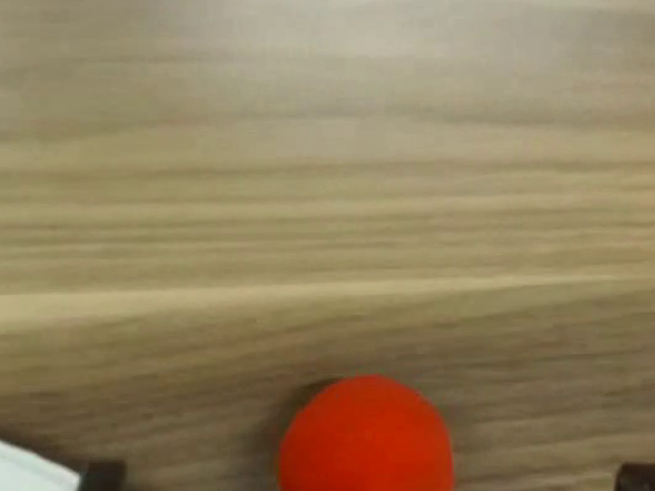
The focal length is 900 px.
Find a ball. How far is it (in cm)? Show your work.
Pixel: (366, 464)
Opposite edges: (278, 470), (452, 454)
Apparent span = √((452 − 278)² + (470 − 454)²) = 175 px
Physical span ≈ 4.4 cm
Distance = focal length × physical span ÷ apparent span = 900 × 4.4 ÷ 175 = 22.6 cm
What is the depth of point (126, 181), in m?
0.238
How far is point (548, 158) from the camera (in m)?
0.245
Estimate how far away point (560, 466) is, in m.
0.266
